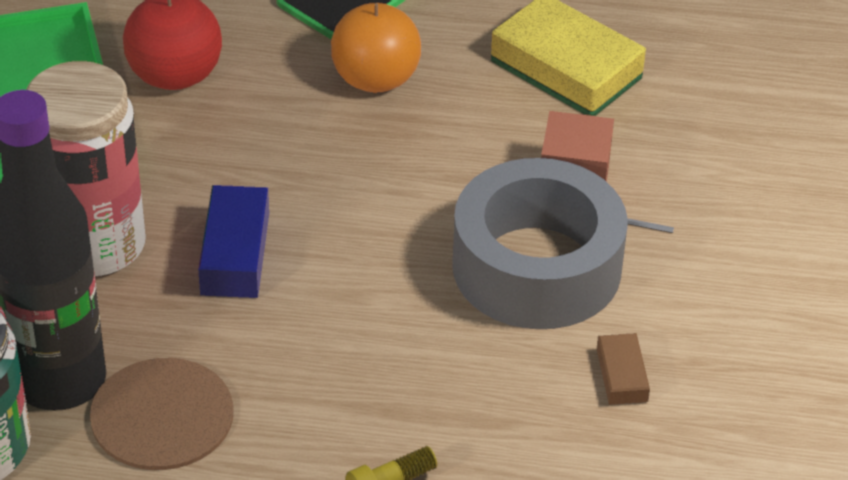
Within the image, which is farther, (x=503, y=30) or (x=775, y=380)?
(x=503, y=30)

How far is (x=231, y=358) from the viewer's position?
4.611ft

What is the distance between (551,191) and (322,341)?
191mm

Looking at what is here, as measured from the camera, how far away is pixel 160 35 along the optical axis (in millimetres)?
1544

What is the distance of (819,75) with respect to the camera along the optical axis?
1619 mm

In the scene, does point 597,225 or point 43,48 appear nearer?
point 597,225

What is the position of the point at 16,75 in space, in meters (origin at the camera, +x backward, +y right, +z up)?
(-1.595, -0.302, 0.122)

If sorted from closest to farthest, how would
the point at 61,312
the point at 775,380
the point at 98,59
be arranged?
the point at 61,312, the point at 775,380, the point at 98,59

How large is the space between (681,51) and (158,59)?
396mm

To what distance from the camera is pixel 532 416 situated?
1376mm

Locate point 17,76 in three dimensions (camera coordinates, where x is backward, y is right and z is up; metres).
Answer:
(-1.594, -0.301, 0.121)

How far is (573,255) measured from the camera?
1.411m

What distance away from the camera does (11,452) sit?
1.317 m

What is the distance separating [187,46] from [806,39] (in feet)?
1.555

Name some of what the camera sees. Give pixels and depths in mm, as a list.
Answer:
- bolt (398, 467): 1319 mm
- sponge (568, 55): 1582 mm

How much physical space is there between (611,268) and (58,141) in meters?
0.369

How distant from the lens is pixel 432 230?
149.3 cm

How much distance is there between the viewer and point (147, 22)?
5.084ft
